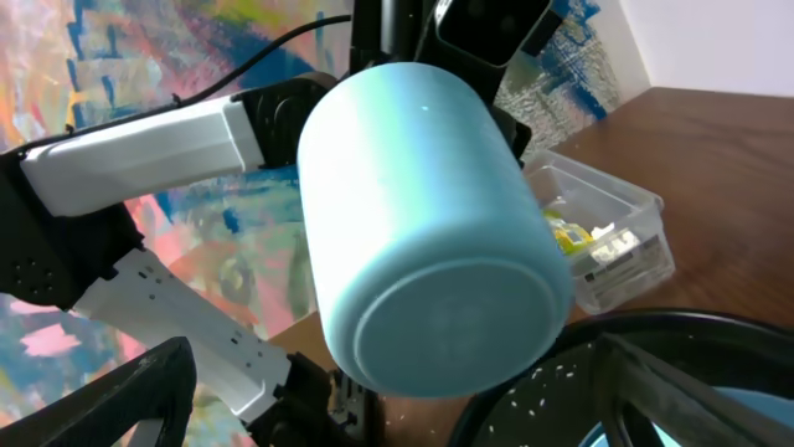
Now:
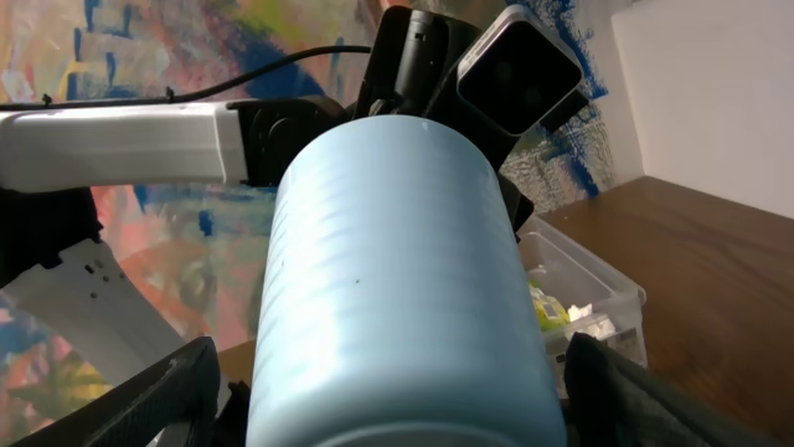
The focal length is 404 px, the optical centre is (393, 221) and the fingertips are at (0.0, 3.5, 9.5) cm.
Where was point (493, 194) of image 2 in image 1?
[481, 110]
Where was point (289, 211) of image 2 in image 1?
[313, 158]
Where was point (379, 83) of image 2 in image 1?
[365, 47]
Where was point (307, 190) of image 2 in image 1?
[323, 136]
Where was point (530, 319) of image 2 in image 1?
[529, 193]
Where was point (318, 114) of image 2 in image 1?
[315, 89]
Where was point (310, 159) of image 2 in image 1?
[320, 114]
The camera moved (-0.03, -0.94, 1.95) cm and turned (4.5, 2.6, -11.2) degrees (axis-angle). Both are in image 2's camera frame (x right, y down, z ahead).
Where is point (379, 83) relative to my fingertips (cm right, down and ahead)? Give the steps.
Match in image 1: (365, 47)
Lens distortion: small
Without the rotation = (365, 47) rotated by (-4.5, -2.6, 11.2) degrees = (378, 79)
Shift in y = 79 - 83 = -4 px, too small to triangulate
Depth ≈ 25.4 cm
Right of the camera = (x - centre x) × depth / focal length = (379 - 393) × 25.4 / 404 = -0.9 cm
Down from the camera = (y - centre y) × depth / focal length = (83 - 221) × 25.4 / 404 = -8.7 cm
From the fingertips = (right, down, depth) - fingertips = (-0.9, -8.7, 25.4) - (0.0, 3.5, 9.5) = (-0.9, -12.2, 15.9) cm
Would the fingertips close on that exact spot? no
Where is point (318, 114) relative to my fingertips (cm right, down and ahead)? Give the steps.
Match in image 1: (315, 89)
Lens distortion: small
Without the rotation = (315, 89) rotated by (-4.5, -2.6, 11.2) degrees = (322, 108)
Shift in y = 108 - 114 = -6 px, too small to triangulate
Depth ≈ 25.2 cm
Right of the camera = (x - centre x) × depth / focal length = (318 - 393) × 25.2 / 404 = -4.7 cm
Down from the camera = (y - centre y) × depth / focal length = (114 - 221) × 25.2 / 404 = -6.7 cm
From the fingertips = (right, down, depth) - fingertips = (-4.7, -6.7, 25.2) - (0.0, 3.5, 9.5) = (-4.7, -10.2, 15.7) cm
Would the fingertips close on that exact spot? no
